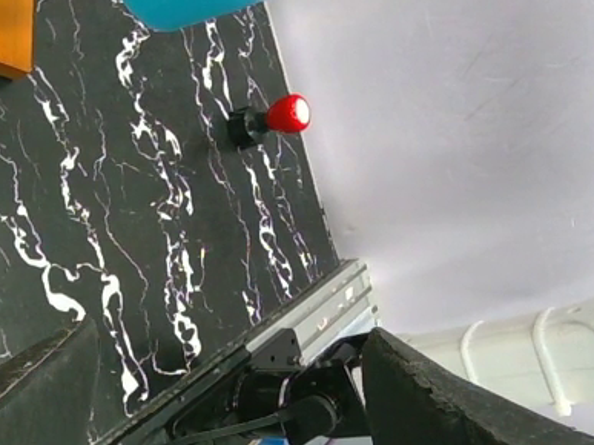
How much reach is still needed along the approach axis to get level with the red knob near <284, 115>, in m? The approach depth from the fingertips to the red knob near <284, 115> is about 0.389 m.
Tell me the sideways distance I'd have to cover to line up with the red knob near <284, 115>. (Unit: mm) The left-right offset of the red knob near <284, 115> with respect to the end effector is 46 mm right.
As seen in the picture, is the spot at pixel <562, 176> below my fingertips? No.
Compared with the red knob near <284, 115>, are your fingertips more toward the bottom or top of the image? The fingertips are closer to the bottom edge than the red knob near <284, 115>.
